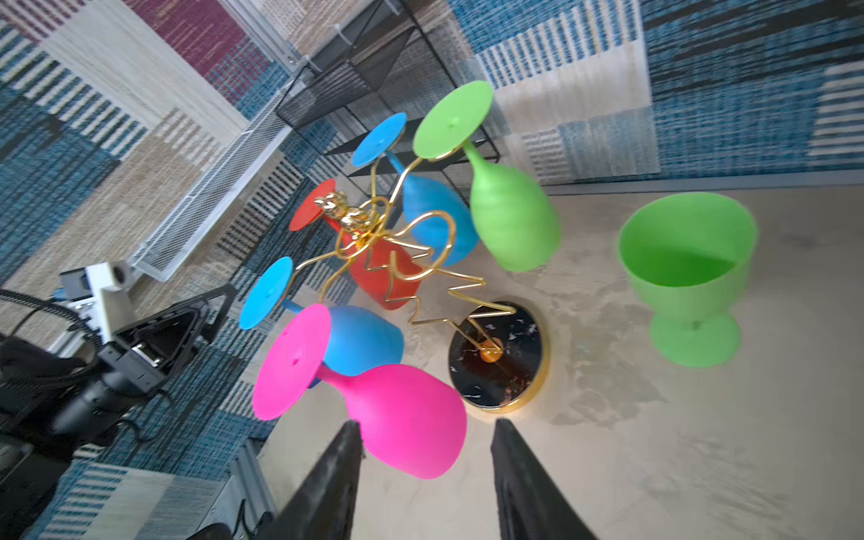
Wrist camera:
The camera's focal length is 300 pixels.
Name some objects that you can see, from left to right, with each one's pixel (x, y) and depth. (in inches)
pink plastic goblet: [413, 422], 9.9 in
green plastic goblet: [519, 223], 11.3 in
green plastic goblet: [687, 256], 10.9 in

